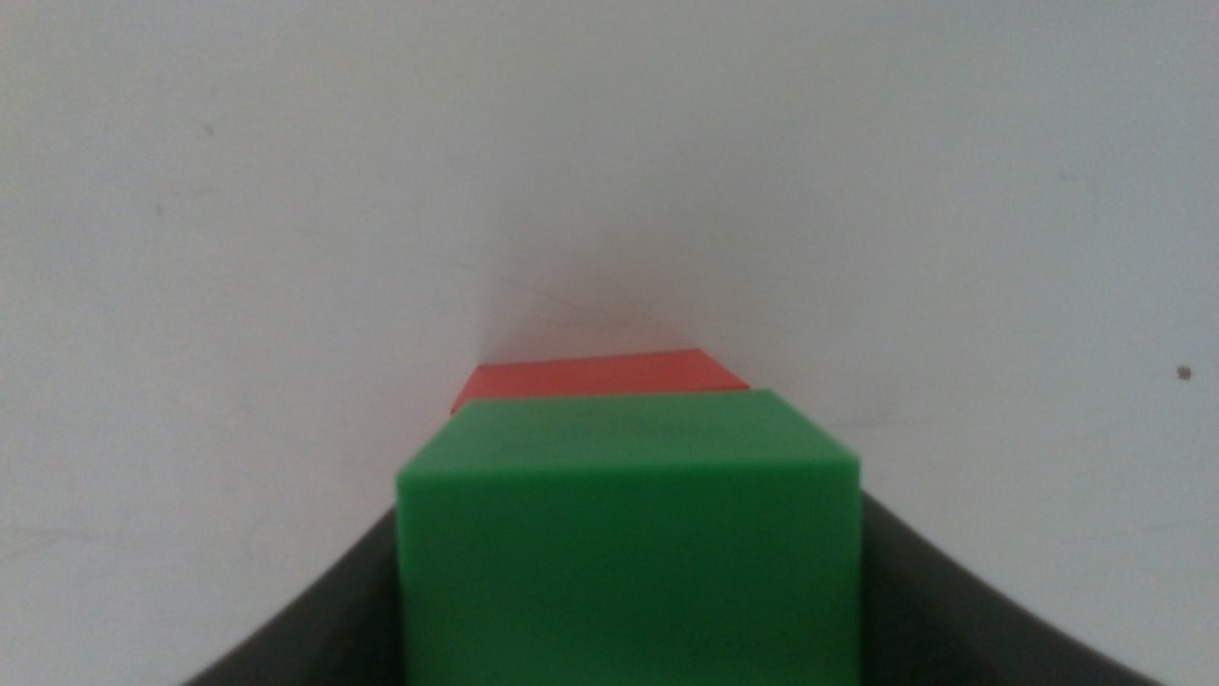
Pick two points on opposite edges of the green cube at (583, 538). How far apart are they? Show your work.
Real span ≈ 5.1 cm
Edge pixels: (400, 538), (859, 538)
Span in pixels = 859 - 400 = 459 px
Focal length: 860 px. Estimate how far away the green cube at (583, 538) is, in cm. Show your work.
Distance = focal length × real span / span in pixels = 860 × 5.1 / 459 = 9.6 cm
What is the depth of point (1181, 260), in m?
0.197
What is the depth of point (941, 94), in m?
0.190
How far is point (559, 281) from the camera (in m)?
0.185
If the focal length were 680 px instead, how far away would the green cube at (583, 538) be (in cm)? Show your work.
Distance = focal length × real span / span in pixels = 680 × 5.1 / 459 = 7.6 cm
